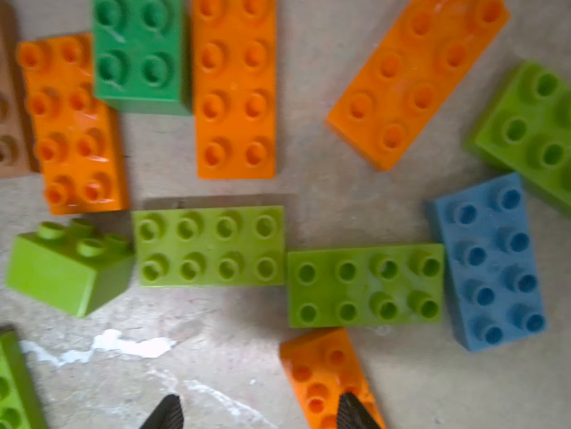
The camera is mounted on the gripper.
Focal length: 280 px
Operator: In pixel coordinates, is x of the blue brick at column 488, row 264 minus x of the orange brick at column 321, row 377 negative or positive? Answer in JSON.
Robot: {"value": "positive"}
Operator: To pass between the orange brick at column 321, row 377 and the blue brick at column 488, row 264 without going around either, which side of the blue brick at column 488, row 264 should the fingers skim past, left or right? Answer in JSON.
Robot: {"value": "left"}
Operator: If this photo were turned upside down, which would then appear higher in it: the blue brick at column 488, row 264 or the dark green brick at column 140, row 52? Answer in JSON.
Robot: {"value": "the blue brick"}
